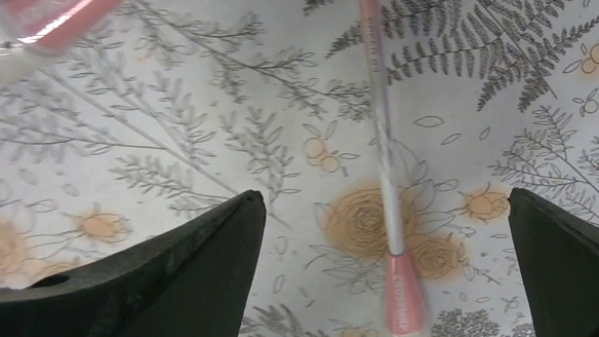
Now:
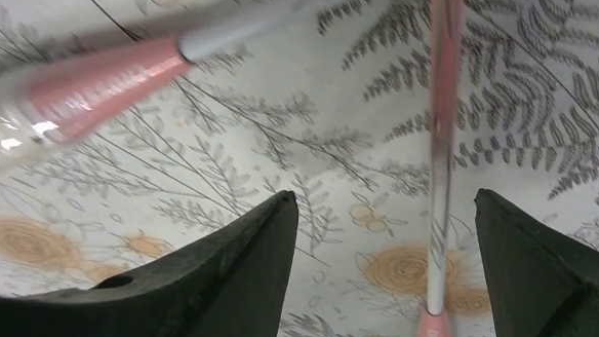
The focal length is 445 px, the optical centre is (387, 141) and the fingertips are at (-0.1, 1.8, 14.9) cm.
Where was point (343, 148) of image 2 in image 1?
[291, 70]
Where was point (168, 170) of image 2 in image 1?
[127, 116]
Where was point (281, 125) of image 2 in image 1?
[234, 50]
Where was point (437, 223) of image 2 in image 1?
[384, 152]
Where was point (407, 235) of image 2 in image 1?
[360, 173]
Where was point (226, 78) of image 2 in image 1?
[182, 3]
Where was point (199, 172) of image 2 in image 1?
[157, 116]
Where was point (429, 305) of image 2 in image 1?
[392, 246]
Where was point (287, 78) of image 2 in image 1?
out of view
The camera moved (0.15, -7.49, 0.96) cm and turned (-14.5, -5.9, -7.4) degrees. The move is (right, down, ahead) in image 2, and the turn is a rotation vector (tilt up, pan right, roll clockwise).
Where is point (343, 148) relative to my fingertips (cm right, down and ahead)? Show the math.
Same point in image 1: (291, 70)
Lens distortion: small
Without the rotation = (291, 70) rotated by (14.5, 5.9, 7.4) degrees = (351, -61)
Parallax in y = -61 - 148 = -209 px
Pixels from centre = -61 - 141 = -202 px
Depth = (focal length × move down - pixels from centre × move ahead) / parallax = (445 × (-7.49) - (-202) × 0.96) / (-209) = (-3333.05 - (-193.92)) / (-209) = -3139.13 / (-209) = 15.0 cm
Right of the camera = (x - centre x) × depth / focal length = (343 - 387) × 15.0 / 445 = -1.5 cm
Down from the camera = (y - centre y) × depth / focal length = (148 - 141) × 15.0 / 445 = 0.2 cm
Offset = (right, down, depth) - fingertips = (-1.5, 0.2, 15.0) - (-0.1, 1.8, 14.9) = (-1.4, -1.6, 0.1) cm
Between the fingers? maybe
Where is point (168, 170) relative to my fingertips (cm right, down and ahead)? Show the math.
Same point in image 1: (127, 116)
Lens distortion: small
Without the rotation = (127, 116) rotated by (14.5, 5.9, 7.4) degrees = (185, -28)
Parallax in y = -28 - 170 = -198 px
Pixels from centre = -28 - 141 = -169 px
Depth = (focal length × move down - pixels from centre × move ahead) / parallax = (445 × (-7.49) - (-169) × 0.96) / (-198) = (-3333.05 - (-162.24)) / (-198) = -3170.81 / (-198) = 16.0 cm
Right of the camera = (x - centre x) × depth / focal length = (168 - 387) × 16.0 / 445 = -7.9 cm
Down from the camera = (y - centre y) × depth / focal length = (170 - 141) × 16.0 / 445 = 1.0 cm
Offset = (right, down, depth) - fingertips = (-7.9, 1.0, 16.0) - (-0.1, 1.8, 14.9) = (-7.8, -0.8, 1.1) cm
Between the fingers? no
